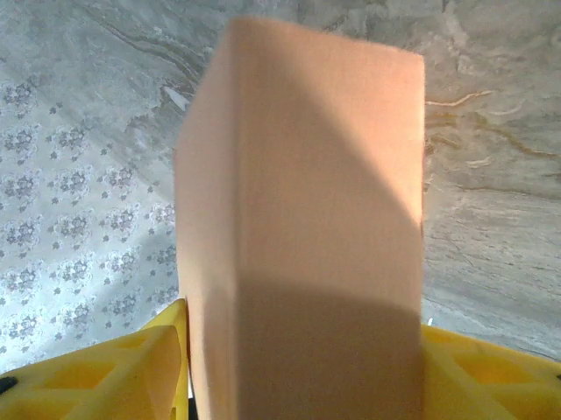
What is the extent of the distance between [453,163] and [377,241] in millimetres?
56

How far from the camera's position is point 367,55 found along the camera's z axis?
6.3cm

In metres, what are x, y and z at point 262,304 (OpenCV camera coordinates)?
(-0.003, 0.017, 0.061)

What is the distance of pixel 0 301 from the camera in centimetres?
61.9

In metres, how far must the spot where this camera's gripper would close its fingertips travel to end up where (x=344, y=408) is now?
0.03

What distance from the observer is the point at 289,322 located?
0.204 ft

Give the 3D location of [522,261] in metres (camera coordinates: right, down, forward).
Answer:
(0.087, 0.018, 0.123)

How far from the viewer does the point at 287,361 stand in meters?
0.06

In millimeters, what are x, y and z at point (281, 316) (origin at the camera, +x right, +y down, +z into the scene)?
(0, 19, 62)

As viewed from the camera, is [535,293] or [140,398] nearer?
[140,398]

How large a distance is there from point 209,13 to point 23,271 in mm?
712

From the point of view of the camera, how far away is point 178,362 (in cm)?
9.3

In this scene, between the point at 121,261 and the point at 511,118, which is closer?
the point at 511,118

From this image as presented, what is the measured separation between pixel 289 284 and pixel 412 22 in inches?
2.51

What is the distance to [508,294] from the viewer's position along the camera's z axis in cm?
14.9

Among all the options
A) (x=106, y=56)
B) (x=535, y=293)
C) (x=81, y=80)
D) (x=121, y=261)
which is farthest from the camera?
(x=121, y=261)

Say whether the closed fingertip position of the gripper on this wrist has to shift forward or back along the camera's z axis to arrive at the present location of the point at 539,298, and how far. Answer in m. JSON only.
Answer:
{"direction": "forward", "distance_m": 0.043}

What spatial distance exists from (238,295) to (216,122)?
0.04 metres

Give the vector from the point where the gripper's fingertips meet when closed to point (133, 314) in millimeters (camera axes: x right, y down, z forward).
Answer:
(-306, 180, 608)

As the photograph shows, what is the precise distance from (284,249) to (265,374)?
0.02 meters

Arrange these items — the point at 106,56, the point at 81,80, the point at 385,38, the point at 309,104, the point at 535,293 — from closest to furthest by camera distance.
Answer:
the point at 309,104, the point at 385,38, the point at 535,293, the point at 106,56, the point at 81,80

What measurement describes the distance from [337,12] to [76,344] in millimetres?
775

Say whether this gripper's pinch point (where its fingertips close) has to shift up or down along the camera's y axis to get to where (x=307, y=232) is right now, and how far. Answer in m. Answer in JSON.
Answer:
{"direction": "up", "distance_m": 0.031}

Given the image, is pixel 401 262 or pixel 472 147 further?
pixel 472 147

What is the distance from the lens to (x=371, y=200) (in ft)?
0.21

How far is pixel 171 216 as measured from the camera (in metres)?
0.73

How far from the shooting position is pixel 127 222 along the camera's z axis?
0.70 m
